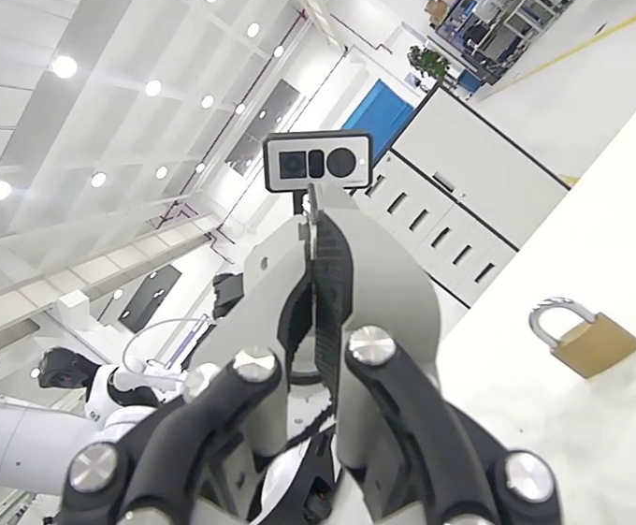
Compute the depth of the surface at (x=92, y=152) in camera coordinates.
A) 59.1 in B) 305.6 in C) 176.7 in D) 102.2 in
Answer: C)
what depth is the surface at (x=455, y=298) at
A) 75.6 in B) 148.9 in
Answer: A)
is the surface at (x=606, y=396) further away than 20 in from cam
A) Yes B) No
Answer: B)
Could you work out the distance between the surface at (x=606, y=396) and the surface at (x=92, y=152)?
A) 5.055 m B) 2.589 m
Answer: A)
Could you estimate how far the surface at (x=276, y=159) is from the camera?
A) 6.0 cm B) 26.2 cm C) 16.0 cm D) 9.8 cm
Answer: B)
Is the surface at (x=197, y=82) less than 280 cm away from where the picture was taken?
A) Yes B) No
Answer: B)
